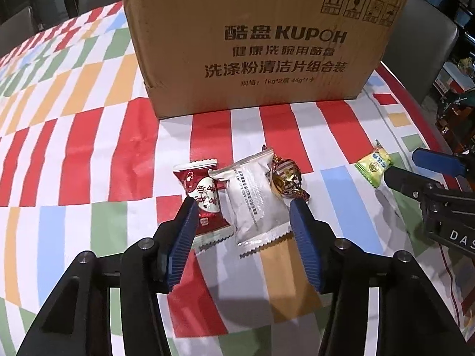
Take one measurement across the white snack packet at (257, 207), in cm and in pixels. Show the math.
True size ≈ 6.0 cm
Endpoints: (240, 160), (270, 242)
Apparent size = √((270 − 240)² + (242 − 160)²) = 87 px
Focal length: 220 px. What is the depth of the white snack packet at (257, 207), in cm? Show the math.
Depth = focal length × true size / apparent size = 220 × 6.0 / 87 = 15.2 cm
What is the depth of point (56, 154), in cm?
17.2
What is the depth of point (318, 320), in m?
0.113
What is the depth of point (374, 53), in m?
0.175
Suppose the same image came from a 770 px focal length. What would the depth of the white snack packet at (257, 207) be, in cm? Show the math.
Depth = focal length × true size / apparent size = 770 × 6.0 / 87 = 53.1 cm
